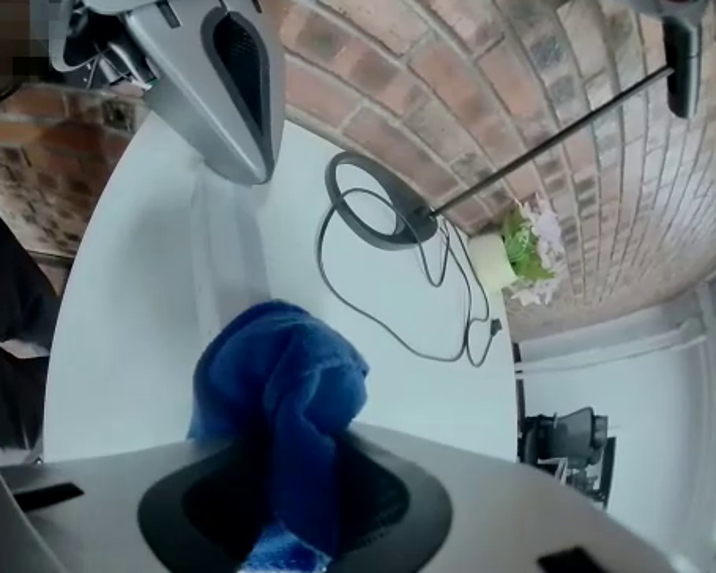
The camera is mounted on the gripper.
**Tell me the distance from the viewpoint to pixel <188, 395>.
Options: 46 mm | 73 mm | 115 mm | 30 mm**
115 mm

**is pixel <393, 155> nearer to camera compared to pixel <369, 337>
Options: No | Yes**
No

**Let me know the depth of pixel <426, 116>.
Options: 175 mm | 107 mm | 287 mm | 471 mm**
287 mm

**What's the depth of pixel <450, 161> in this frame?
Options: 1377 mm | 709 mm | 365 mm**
365 mm

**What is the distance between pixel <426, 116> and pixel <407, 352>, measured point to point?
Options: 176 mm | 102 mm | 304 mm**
304 mm

